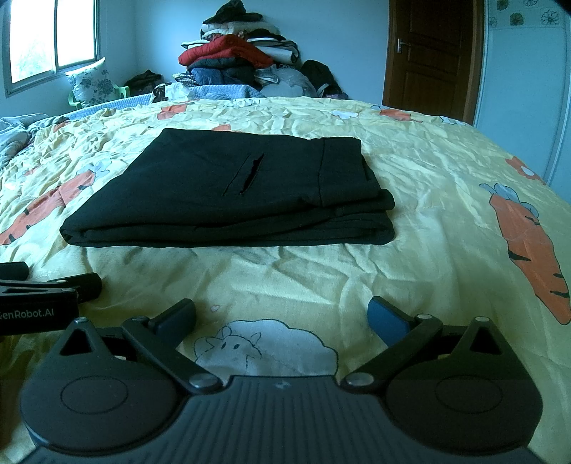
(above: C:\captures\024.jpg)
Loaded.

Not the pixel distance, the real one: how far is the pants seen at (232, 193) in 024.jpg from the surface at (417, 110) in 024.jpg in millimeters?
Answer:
Looks like 2584 millimeters.
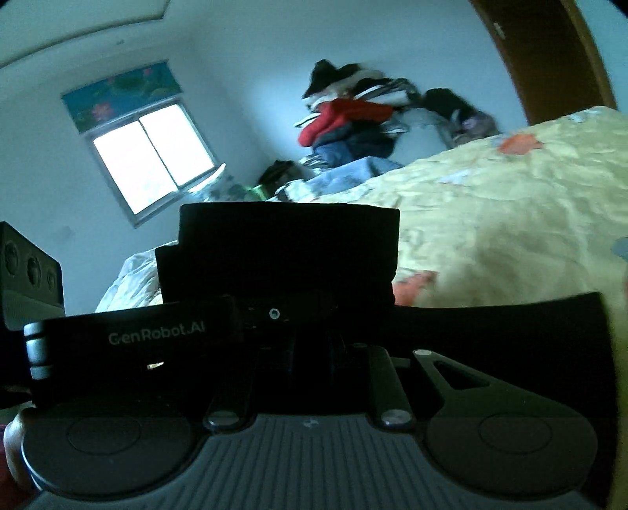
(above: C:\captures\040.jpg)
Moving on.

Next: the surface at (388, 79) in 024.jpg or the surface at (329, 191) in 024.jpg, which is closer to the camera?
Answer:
The surface at (329, 191) in 024.jpg is the nearer one.
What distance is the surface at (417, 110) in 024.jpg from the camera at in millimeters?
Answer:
It's 2078 millimeters away.
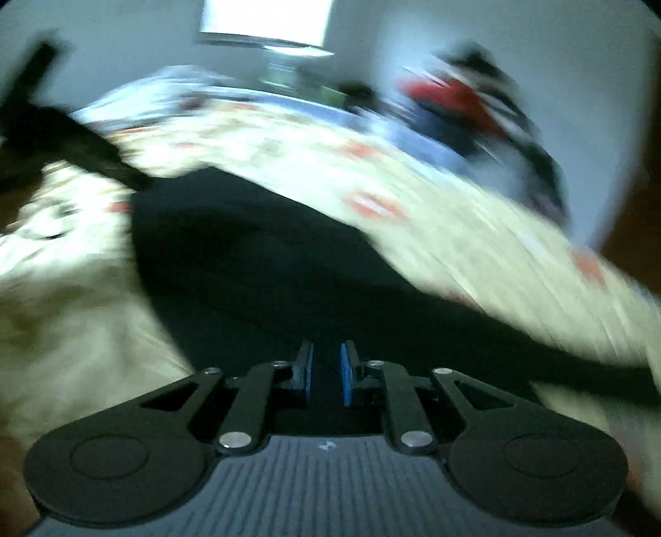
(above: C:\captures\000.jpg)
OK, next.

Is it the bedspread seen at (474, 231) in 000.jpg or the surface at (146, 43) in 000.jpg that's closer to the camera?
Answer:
The bedspread seen at (474, 231) in 000.jpg is in front.
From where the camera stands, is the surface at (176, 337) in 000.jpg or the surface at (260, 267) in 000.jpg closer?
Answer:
The surface at (176, 337) in 000.jpg, I think.
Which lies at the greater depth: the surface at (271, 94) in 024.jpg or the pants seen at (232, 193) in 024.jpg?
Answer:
The surface at (271, 94) in 024.jpg is farther.
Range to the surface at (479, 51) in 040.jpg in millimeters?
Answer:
Around 1532 millimeters.
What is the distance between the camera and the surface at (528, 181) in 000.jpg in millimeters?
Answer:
Depth: 1782 millimeters.
